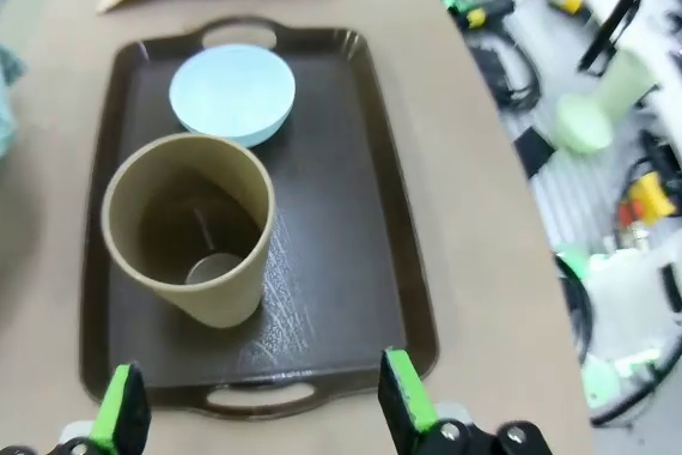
If the goal is to get the blue bowl located at (232, 92) farther from the photo's vertical midline, should I tap its right or left side?
=> right
If you cut the picture in two and binned the half without the tan cup located at (188, 208), which half, left or right, did you bin?
=> right
